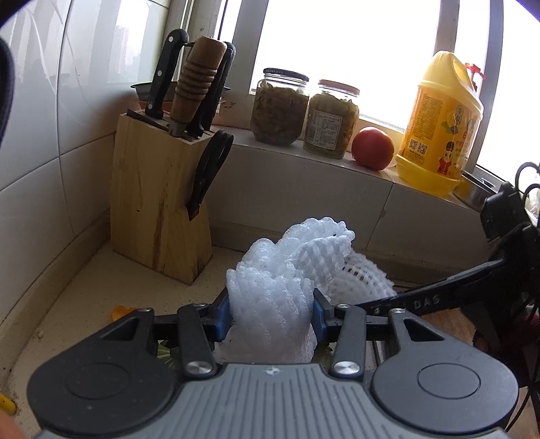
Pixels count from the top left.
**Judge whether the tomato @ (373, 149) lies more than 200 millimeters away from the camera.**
yes

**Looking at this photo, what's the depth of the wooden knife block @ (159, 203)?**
275 millimeters

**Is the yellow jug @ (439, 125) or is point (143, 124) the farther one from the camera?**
the yellow jug @ (439, 125)

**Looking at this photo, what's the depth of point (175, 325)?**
85 millimeters

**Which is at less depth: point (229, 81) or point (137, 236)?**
point (137, 236)

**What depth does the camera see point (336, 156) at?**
373 millimeters

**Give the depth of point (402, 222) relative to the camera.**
382 millimeters

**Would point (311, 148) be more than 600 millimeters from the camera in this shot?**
no

